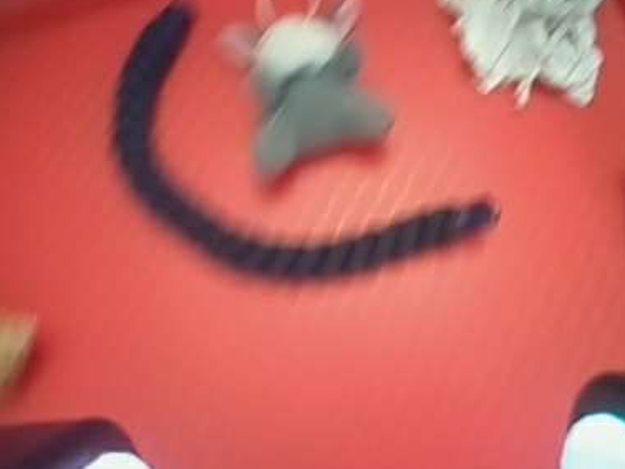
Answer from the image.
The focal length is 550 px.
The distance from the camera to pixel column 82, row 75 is 25 centimetres.
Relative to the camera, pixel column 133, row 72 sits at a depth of 24 centimetres.
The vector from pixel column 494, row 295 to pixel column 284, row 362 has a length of 9 centimetres.
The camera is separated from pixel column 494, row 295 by 22 centimetres.
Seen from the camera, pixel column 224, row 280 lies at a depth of 22 centimetres.
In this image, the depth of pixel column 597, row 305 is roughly 21 centimetres.
